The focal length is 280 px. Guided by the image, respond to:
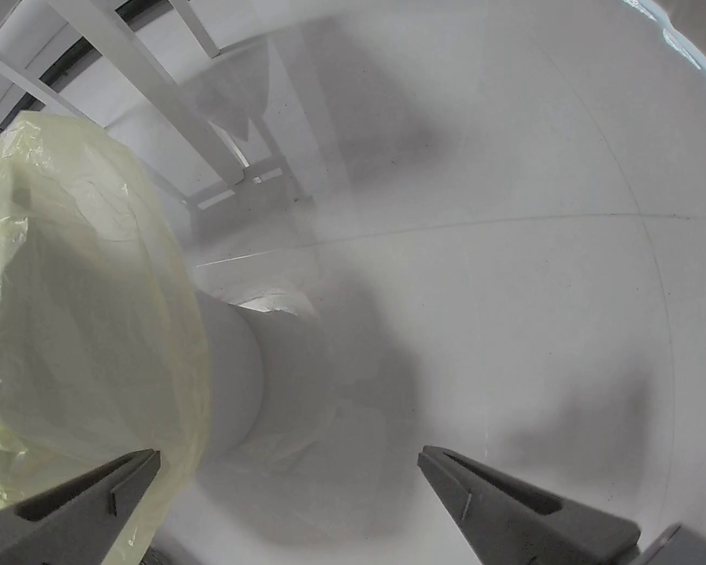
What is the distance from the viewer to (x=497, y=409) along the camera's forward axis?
233 mm

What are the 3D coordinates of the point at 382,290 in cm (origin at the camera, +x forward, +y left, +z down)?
(27.5, -2.8, 0.7)

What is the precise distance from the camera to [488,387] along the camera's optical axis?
0.786 feet

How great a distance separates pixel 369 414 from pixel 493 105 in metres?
0.386

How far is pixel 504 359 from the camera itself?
9.62 inches

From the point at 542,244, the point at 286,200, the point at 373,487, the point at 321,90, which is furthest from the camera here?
the point at 321,90

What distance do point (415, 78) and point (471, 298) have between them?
0.988 ft

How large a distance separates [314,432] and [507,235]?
268 mm

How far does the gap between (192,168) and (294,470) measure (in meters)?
0.414

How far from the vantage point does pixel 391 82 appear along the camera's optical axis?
0.351 metres

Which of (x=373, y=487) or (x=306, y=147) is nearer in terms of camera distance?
(x=373, y=487)

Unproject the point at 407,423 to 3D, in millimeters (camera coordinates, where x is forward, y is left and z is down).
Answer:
(238, -53, 124)

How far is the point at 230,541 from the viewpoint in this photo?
0.693 feet

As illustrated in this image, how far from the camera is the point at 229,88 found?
39.9 cm

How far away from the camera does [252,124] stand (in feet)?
1.188

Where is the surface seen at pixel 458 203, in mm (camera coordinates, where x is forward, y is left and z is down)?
(290, -110, -82)

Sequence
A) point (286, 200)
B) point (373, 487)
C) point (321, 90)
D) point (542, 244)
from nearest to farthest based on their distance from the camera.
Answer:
point (373, 487) < point (542, 244) < point (286, 200) < point (321, 90)

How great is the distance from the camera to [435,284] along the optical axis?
27.0 centimetres

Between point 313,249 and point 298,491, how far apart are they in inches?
9.70

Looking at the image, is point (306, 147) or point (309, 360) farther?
point (306, 147)

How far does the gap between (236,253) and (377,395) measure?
216 mm

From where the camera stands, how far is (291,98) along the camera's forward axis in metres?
0.366

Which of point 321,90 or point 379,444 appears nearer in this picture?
point 379,444
